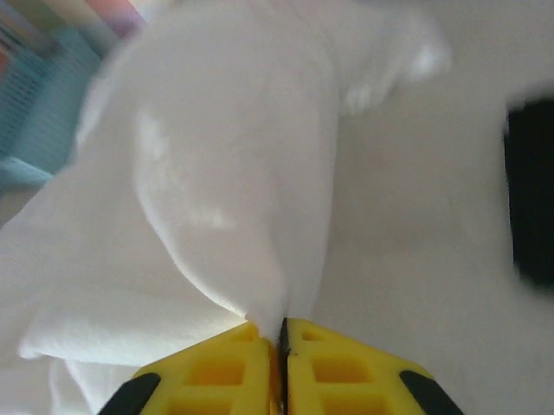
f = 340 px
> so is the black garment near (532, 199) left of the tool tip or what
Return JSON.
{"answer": false}
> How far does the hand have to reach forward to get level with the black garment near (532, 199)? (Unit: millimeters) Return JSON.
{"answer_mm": 163}
